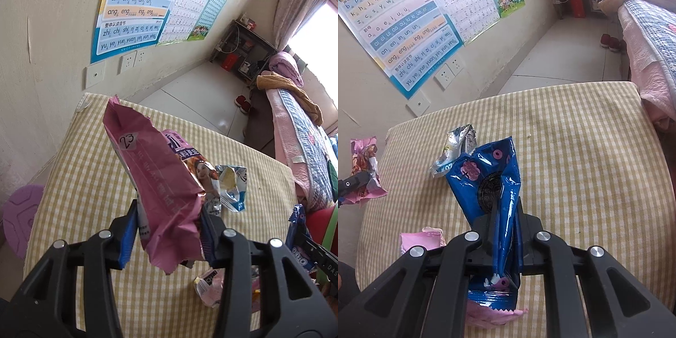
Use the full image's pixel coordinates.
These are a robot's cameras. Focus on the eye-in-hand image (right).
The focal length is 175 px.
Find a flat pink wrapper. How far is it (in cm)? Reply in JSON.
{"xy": [421, 241], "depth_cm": 13.0}
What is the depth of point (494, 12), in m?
0.770
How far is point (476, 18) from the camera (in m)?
0.694
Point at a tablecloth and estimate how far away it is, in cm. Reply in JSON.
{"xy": [589, 167], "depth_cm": 19.0}
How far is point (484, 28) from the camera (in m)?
0.769
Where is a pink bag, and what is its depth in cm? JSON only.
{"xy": [361, 159], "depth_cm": 19.0}
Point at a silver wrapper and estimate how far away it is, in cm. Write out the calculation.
Location: (456, 147)
Endpoints: (431, 166), (474, 129)
Size in pixels = √((474 − 431)² + (166 − 129)²) = 57 px
Actual size ≈ 8.1 cm
Distance = focal length × actual size ÷ size in pixels = 175 × 8.1 ÷ 57 = 24.9 cm
